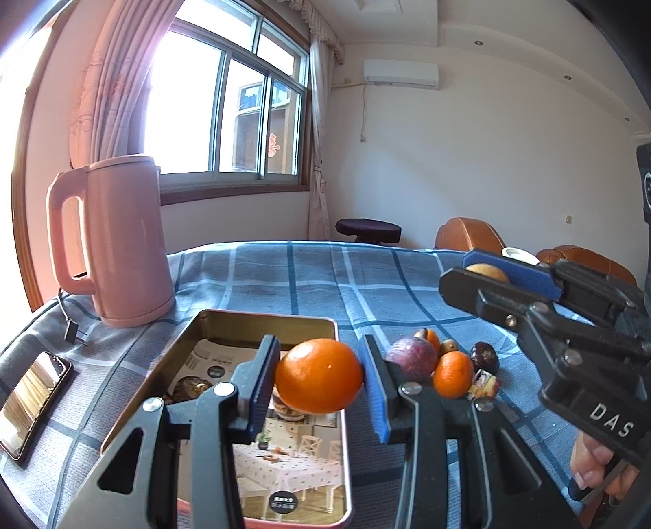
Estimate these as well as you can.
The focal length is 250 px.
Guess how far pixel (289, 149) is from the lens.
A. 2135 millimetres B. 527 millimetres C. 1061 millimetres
A
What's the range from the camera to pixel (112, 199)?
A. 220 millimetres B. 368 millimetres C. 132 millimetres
A
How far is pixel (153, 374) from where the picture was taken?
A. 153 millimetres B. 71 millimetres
A
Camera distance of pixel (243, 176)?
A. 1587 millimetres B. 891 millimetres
A
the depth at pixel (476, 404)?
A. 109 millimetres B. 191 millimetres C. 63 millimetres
C
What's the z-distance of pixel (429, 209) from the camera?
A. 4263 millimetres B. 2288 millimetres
B
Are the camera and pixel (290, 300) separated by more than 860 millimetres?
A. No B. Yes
A
